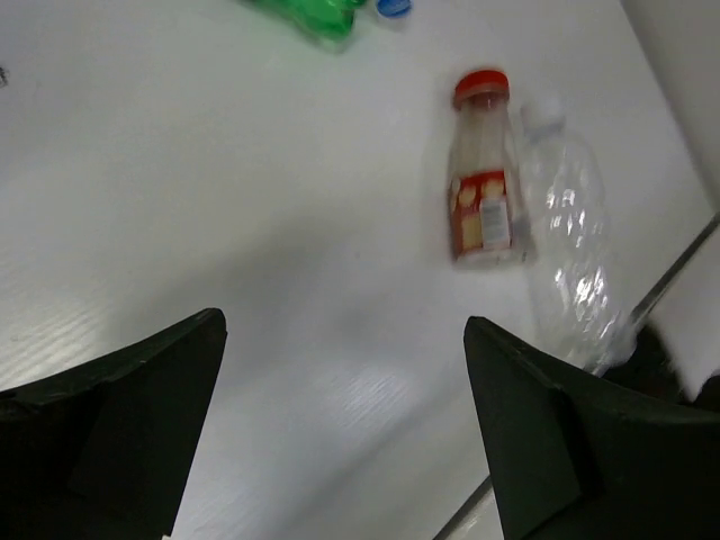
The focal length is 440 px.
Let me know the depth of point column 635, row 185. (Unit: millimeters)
450 mm
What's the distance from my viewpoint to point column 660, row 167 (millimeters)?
475 mm
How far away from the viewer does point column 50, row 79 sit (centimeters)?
23.4 cm
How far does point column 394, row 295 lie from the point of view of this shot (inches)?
12.4 in
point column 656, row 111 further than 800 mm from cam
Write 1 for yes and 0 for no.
0
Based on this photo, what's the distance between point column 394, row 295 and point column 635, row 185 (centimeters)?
31.1 cm
